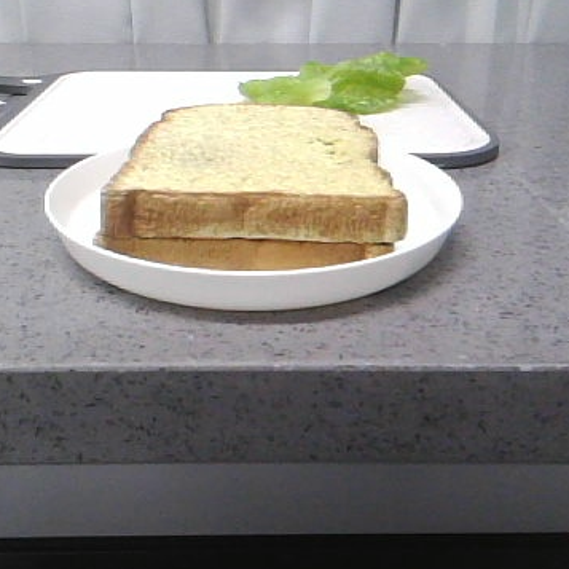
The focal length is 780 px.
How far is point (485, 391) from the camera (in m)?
0.26
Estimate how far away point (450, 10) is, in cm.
84.1
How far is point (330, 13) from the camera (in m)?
0.83
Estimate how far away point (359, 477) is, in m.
0.30
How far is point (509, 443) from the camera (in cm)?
27.2
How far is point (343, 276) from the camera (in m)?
0.28
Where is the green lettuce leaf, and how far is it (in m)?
(359, 85), 0.545 m
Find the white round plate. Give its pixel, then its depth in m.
(78, 195), 0.378 m
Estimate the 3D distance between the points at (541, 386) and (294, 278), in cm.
9.0
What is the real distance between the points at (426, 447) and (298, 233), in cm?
8.9
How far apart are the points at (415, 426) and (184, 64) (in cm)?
65.4
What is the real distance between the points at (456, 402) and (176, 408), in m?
0.10
